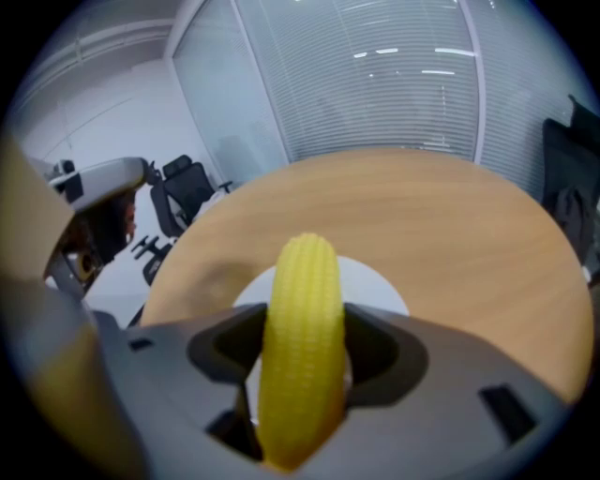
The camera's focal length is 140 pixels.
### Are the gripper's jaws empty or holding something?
Holding something

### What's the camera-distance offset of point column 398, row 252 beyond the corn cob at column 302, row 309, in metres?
0.062 meters farther.

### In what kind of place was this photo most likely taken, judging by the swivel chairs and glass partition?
Office

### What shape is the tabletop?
The tabletop is round.

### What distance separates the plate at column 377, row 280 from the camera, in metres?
About 0.107 meters from the camera.

